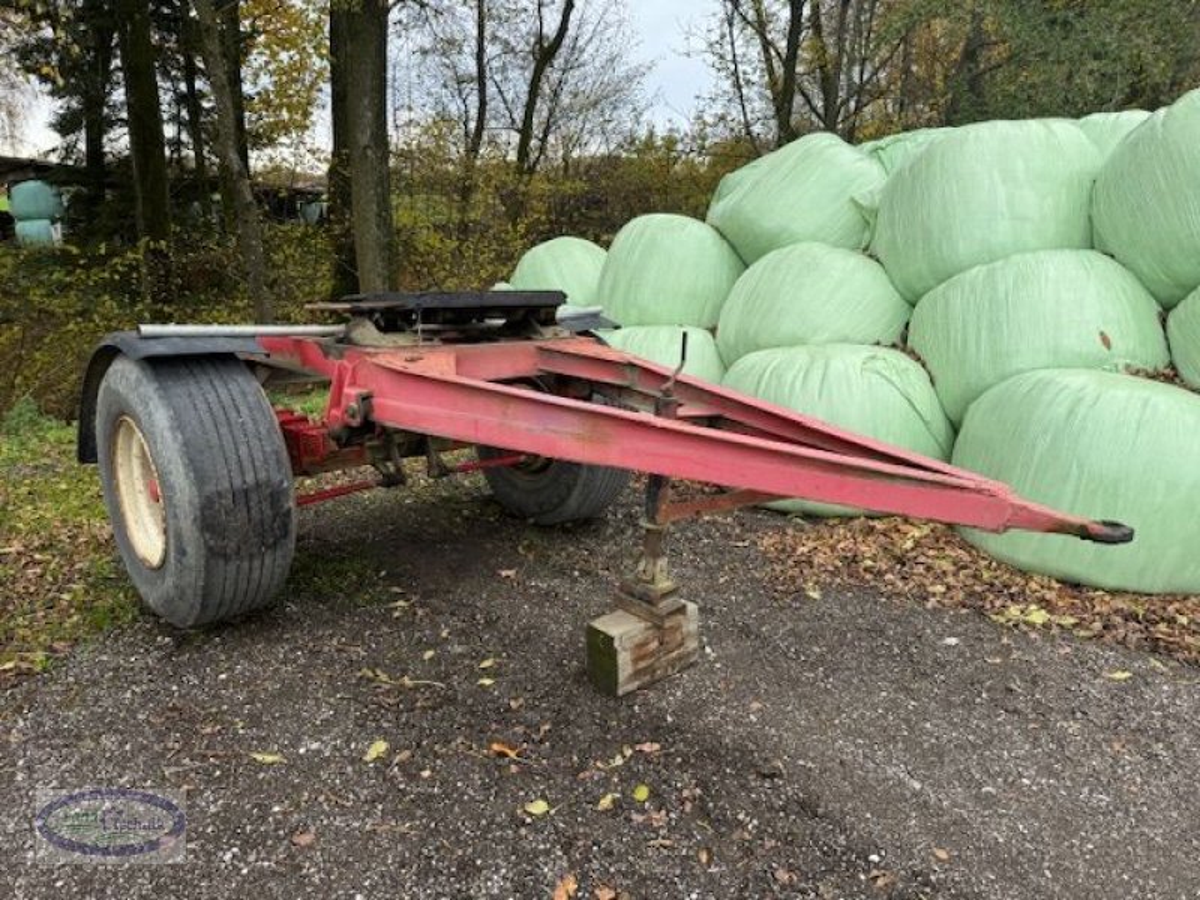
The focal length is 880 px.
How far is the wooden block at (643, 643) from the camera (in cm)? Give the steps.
Endpoints: (585, 646), (700, 646)
Physical size: about 32.6 cm
Size in the image = 700 - 585 = 115 px
Depth = focal length * physical size / size in the image = 880 * 32.6 / 115 = 249.5 cm
